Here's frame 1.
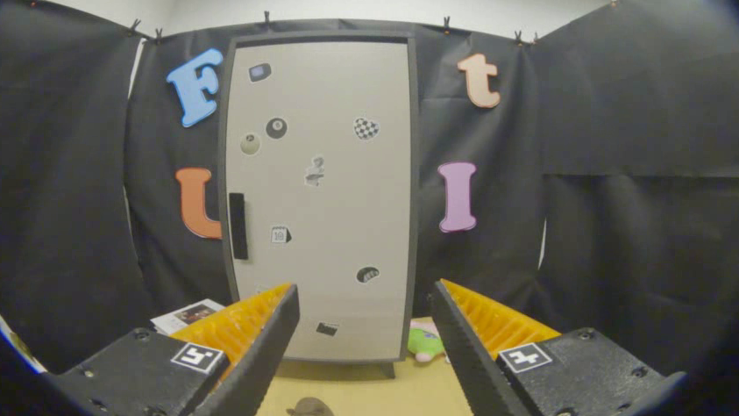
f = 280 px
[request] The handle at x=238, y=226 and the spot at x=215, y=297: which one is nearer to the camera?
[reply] The handle at x=238, y=226.
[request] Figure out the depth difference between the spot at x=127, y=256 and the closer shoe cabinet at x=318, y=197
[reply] 42.0 centimetres.
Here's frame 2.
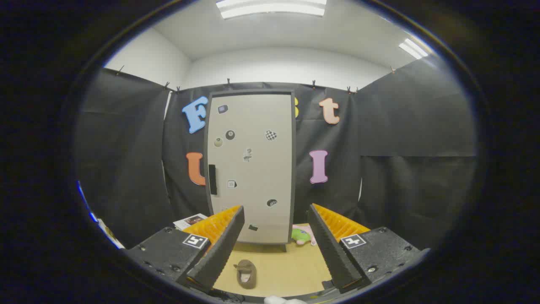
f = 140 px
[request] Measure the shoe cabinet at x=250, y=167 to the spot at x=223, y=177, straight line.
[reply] 12.7 centimetres.
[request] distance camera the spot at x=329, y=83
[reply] 123.5 centimetres.
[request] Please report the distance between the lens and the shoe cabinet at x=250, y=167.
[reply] 53.6 centimetres.
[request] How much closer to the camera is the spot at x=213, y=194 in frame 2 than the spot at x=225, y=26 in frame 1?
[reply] 41.1 centimetres.
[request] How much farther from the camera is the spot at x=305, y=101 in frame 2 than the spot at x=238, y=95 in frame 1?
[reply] 72.5 centimetres.
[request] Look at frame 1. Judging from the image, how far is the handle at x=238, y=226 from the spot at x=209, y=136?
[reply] 75.7 centimetres.
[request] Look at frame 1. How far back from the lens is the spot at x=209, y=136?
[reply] 101.4 centimetres.
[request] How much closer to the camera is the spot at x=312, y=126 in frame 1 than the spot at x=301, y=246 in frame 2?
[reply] 14.9 centimetres.
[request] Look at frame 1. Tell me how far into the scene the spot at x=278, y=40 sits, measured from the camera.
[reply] 45.7 centimetres.
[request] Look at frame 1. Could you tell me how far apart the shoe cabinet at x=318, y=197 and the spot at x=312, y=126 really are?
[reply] 15.1 centimetres.
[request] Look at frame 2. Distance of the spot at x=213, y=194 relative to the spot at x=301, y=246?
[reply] 65.0 centimetres.
